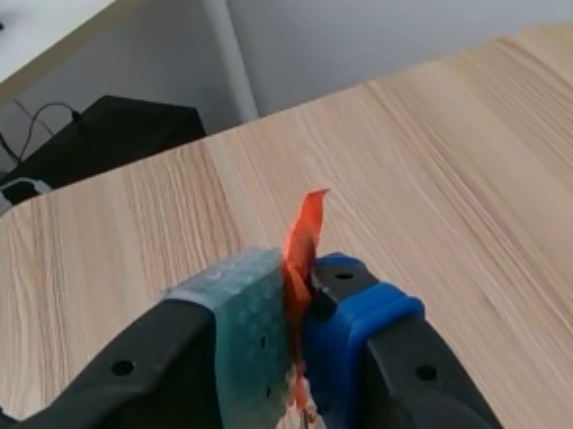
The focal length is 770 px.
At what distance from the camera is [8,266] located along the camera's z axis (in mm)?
624

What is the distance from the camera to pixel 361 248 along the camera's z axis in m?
0.57

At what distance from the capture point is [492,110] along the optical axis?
665 millimetres

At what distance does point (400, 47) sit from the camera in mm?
1026

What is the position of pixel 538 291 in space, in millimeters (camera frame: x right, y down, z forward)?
(171, 52, 501)

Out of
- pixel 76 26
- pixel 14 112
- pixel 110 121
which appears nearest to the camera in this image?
pixel 76 26

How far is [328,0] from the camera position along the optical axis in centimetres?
103.7

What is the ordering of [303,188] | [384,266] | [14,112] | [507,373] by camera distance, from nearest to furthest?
1. [507,373]
2. [384,266]
3. [303,188]
4. [14,112]

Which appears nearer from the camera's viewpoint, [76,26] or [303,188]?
[303,188]

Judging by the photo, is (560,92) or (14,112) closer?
(560,92)

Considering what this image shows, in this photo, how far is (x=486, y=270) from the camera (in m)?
0.53

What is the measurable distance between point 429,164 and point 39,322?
32.5 centimetres

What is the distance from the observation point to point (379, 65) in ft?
3.49

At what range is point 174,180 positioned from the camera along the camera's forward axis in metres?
0.67

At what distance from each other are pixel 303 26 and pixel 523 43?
42.2 cm

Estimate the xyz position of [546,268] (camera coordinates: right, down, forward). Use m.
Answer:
(0.181, 0.037, 0.515)

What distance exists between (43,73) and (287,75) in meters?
0.38

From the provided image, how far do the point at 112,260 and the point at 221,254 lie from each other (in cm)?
8.7

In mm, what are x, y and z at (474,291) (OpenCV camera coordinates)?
(130, 53, 515)

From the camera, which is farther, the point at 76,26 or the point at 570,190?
the point at 76,26

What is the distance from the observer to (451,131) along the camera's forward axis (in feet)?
2.14

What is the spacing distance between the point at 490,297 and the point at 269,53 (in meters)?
0.72

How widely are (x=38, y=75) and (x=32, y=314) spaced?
1.280ft
